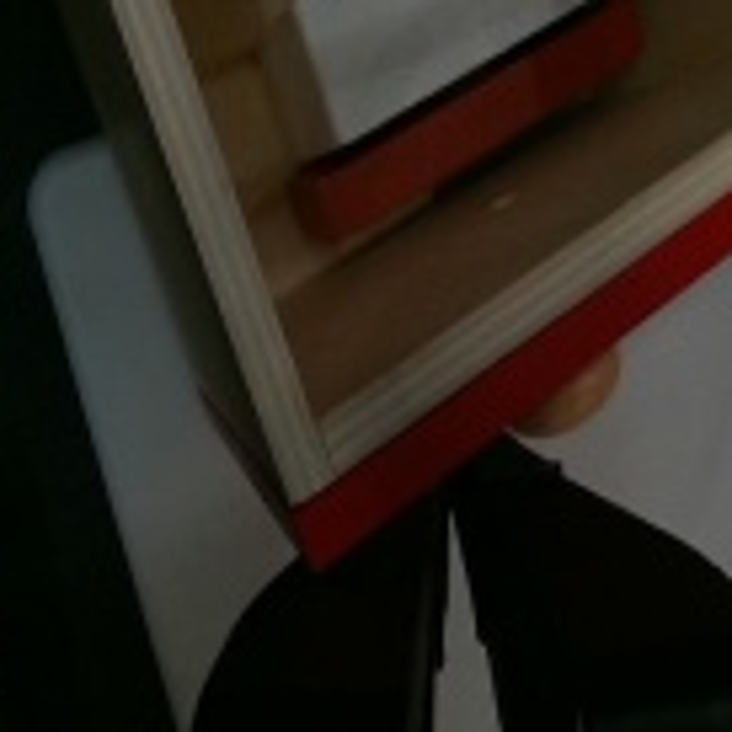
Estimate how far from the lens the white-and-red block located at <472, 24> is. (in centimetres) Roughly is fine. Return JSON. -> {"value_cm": 16}
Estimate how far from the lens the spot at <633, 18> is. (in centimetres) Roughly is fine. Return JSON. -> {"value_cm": 17}
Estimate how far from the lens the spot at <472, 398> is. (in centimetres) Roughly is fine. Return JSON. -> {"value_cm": 11}
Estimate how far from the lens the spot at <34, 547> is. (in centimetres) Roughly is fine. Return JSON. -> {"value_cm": 18}
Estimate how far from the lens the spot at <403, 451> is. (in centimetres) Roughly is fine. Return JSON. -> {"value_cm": 11}
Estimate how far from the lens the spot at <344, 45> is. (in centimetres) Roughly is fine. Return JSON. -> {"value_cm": 15}
